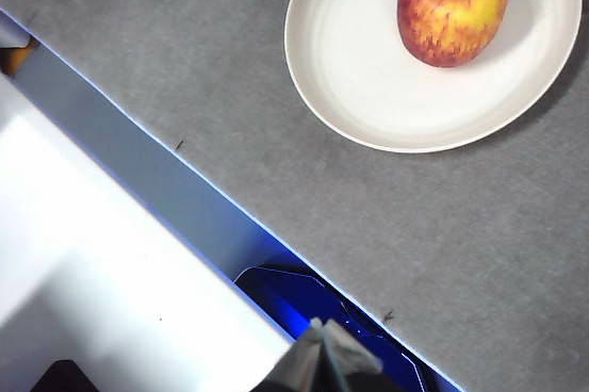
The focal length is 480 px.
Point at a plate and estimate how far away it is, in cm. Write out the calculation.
Position in the image: (401, 86)
Opposite edges: (289, 71), (560, 71)
Size in the image = 560 - 289 = 271 px
True size ≈ 18.8 cm
Distance = focal length · true size / size in the image = 480 · 18.8 / 271 = 33.3 cm
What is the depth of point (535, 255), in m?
0.32
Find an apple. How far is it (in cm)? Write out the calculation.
Position in the image: (451, 21)
Opposite edges: (398, 28), (497, 28)
Size in the image = 497 - 398 = 99 px
True size ≈ 6.3 cm
Distance = focal length · true size / size in the image = 480 · 6.3 / 99 = 30.5 cm
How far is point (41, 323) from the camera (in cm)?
41.8
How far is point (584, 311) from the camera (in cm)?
30.2
